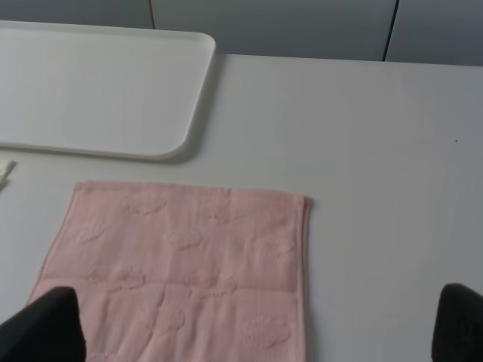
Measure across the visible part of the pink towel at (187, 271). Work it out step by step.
True span: about 23.6 cm
Edge pixels: (41, 270), (305, 273)
Span in pixels = sqrt((305 - 41)^2 + (273 - 270)^2) = 264 px
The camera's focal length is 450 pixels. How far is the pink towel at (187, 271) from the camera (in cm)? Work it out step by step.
Depth = focal length * true span / span in pixels = 450 * 23.6 / 264 = 40.2 cm
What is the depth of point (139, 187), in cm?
47.4
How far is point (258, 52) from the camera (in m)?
0.71
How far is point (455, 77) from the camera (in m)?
0.59
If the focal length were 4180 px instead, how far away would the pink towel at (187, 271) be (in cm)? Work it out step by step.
Depth = focal length * true span / span in pixels = 4180 * 23.6 / 264 = 373.7 cm
